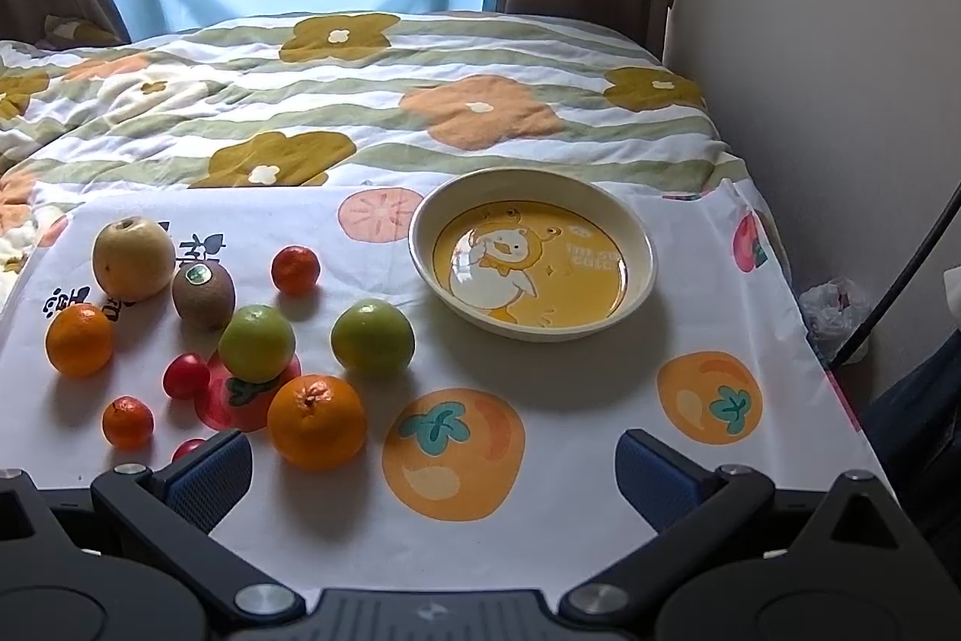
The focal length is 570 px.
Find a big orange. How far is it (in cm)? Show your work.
Location: (317, 418)
Edges: (266, 422), (366, 422)
Size in the image = 366 - 266 = 100 px
True size ≈ 6.0 cm
Distance = focal length · true size / size in the image = 570 · 6.0 / 100 = 34.2 cm
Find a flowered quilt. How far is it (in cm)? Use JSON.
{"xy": [4, 136], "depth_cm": 94.2}
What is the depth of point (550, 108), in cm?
102.6
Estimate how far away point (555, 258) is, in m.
0.47
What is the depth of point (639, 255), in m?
0.45
